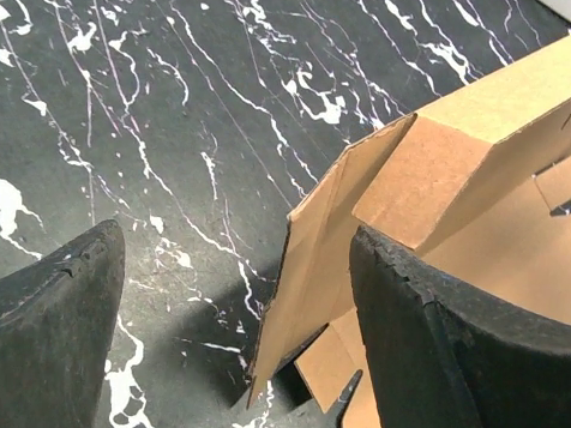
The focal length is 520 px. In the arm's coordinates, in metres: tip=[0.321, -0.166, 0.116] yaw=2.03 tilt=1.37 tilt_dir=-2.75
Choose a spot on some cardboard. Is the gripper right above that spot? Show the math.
Cardboard: at (445, 180)
Where the gripper would land: (157, 312)
Offset right in the picture: about 0.063 m
Offset up in the picture: about 0.020 m
Picture right, in the arm's axes = (cos(yaw), sin(yaw)) = (cos(2.03), sin(2.03)) = (-0.443, 0.896)
Picture up, in the arm's axes = (-sin(yaw), cos(yaw)) = (-0.896, -0.443)
Move = offset right * picture right + offset up * picture up = 0.063 * (-0.443, 0.896) + 0.020 * (-0.896, -0.443) = (-0.046, 0.048) m
New position = tip + move = (0.321, -0.166) + (-0.046, 0.048) = (0.275, -0.118) m
Length of the move = sqrt((-0.046)^2 + 0.048^2) = 0.066 m
Lined up (within 0.02 m)? 0.066 >= 0.02, so no
